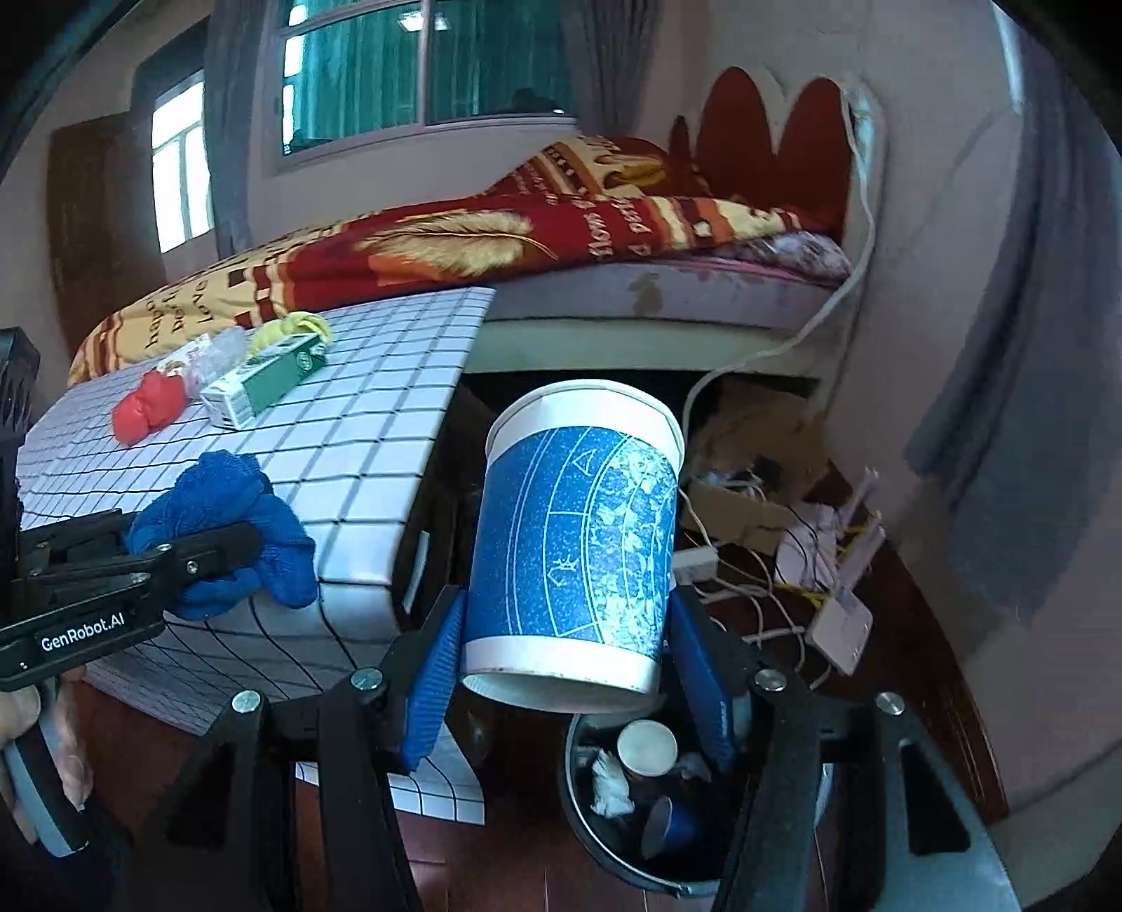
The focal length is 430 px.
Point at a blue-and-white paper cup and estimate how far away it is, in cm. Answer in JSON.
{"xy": [579, 534], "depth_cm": 10.0}
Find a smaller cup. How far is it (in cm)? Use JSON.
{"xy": [647, 751], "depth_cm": 39.7}
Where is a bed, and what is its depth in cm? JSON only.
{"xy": [632, 232], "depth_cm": 59.7}
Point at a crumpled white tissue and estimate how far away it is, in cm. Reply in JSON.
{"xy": [609, 779], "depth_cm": 42.9}
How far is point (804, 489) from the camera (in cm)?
68.0
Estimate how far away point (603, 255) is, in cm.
60.6
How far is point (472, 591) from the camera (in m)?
0.11
